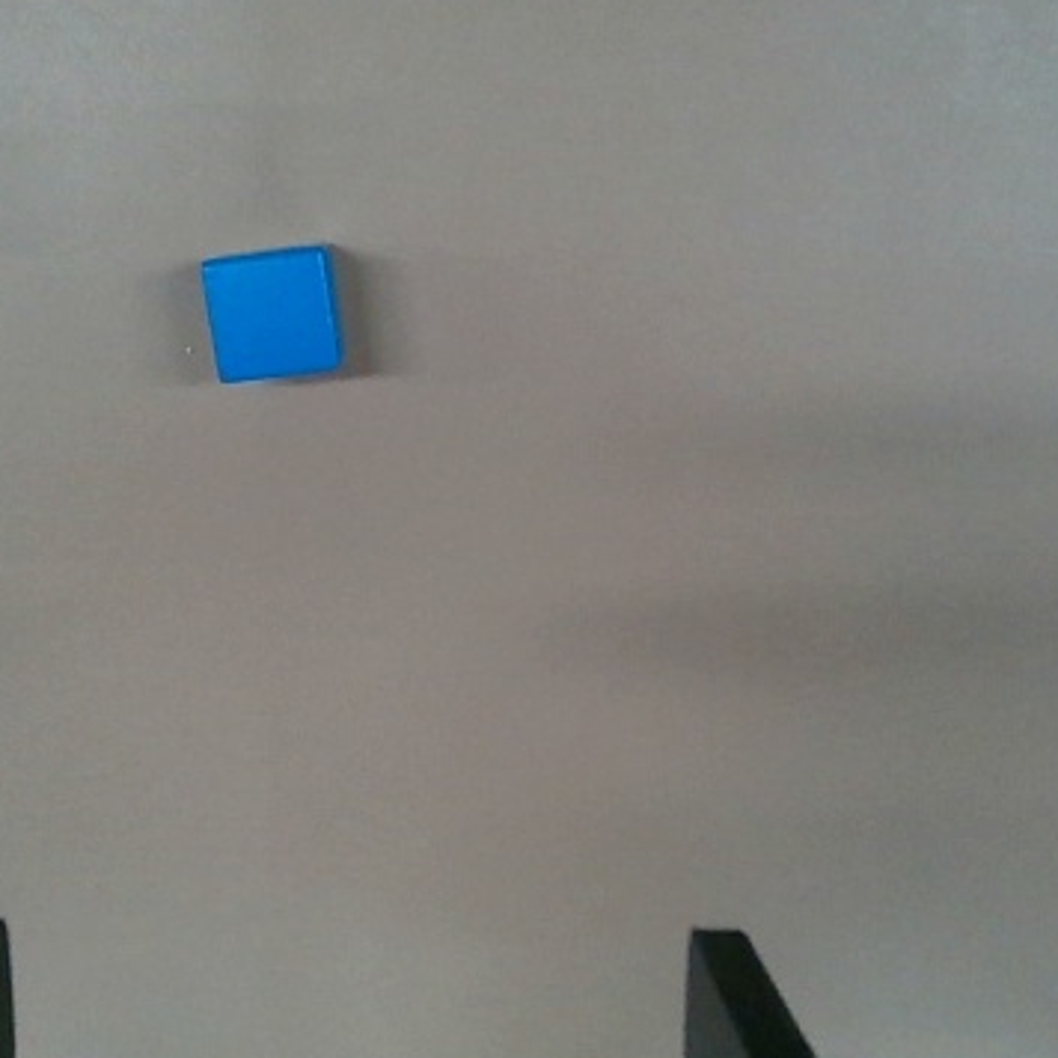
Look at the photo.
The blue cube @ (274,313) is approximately 53 millimeters in width.
